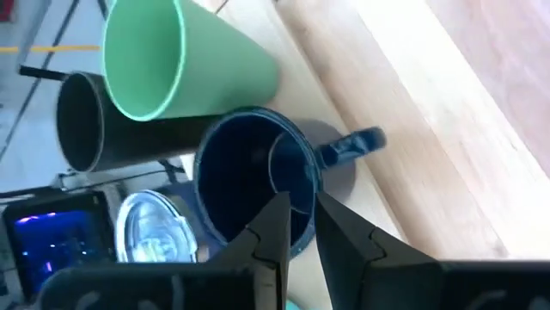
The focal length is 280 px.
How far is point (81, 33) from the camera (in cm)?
209.5
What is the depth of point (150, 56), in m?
0.197
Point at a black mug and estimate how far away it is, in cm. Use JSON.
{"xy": [107, 141], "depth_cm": 19.3}
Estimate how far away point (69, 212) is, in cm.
181.3
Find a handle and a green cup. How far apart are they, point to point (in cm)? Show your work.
Handle: at (354, 145), depth ~ 15.5 cm
Green cup: at (187, 68), depth ~ 15.7 cm
Difference across the image ~ 10.3 cm
Depth difference = 15.7 - 15.5 = 0.2 cm
Total distance = sqrt(difference across the image**2 + depth difference**2) = sqrt(10.3**2 + 0.2**2) = 10.3 cm
